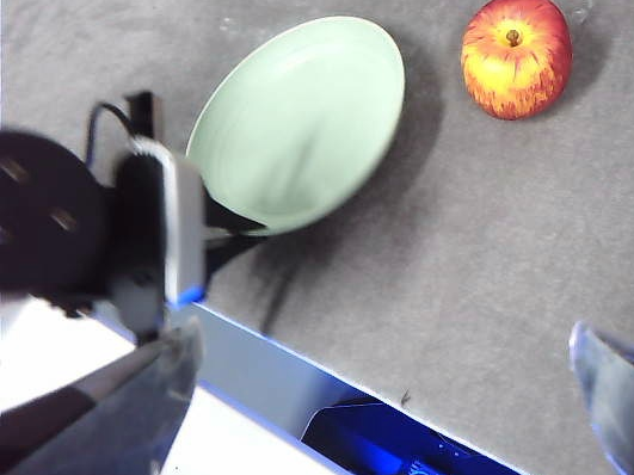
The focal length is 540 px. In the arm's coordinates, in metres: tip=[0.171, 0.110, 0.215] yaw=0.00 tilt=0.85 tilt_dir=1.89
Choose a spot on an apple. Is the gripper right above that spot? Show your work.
Apple: pixel (516, 55)
Spot straight below the gripper: (507, 419)
Gap right in the image ~ 0.032 m
Gap up in the image ~ 0.198 m
Image right, in the arm's axes = (cos(yaw), sin(yaw)) = (cos(0.00), sin(0.00)) = (1.000, 0.000)
Image up, in the arm's axes = (-sin(yaw), cos(yaw)) = (0.000, 1.000)
Move = gap right * image right + gap up * image up = 0.032 * (1.000, 0.000) + 0.198 * (0.000, 1.000) = (0.032, 0.198) m
New position = tip + move = (0.171, 0.110) + (0.032, 0.198) = (0.203, 0.308) m
Length of the move = sqrt(0.032**2 + 0.198**2) = 0.201 m
Lined up (within 0.02 m)? 0.201 >= 0.02, so no
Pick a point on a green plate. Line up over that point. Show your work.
Green plate: pixel (300, 116)
Spot straight below the gripper: (507, 419)
Gap right in the image ~ -0.151 m
Gap up in the image ~ 0.244 m
Image right, in the arm's axes = (cos(yaw), sin(yaw)) = (cos(0.00), sin(0.00)) = (1.000, 0.000)
Image up, in the arm's axes = (-sin(yaw), cos(yaw)) = (0.000, 1.000)
Move = gap right * image right + gap up * image up = -0.151 * (1.000, 0.000) + 0.244 * (0.000, 1.000) = (-0.151, 0.244) m
New position = tip + move = (0.171, 0.110) + (-0.151, 0.244) = (0.020, 0.354) m
Length of the move = sqrt((-0.151)**2 + 0.244**2) = 0.287 m
Already lined up (within 0.02 m)? 0.287 >= 0.02, so no
